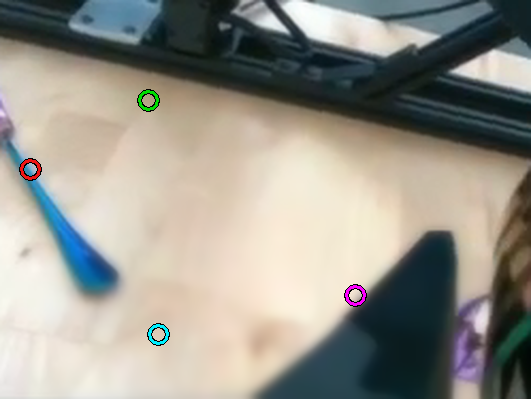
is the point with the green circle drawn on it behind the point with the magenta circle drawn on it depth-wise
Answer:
yes
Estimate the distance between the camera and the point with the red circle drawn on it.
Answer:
Estimated at 44.2 centimeters.
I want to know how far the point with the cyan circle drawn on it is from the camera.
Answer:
Around 37.0 centimeters.
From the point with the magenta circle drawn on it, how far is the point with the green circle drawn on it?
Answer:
The distance is about 21.3 centimeters.
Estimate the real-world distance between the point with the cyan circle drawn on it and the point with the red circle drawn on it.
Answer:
About 13.7 centimeters, straight-line.
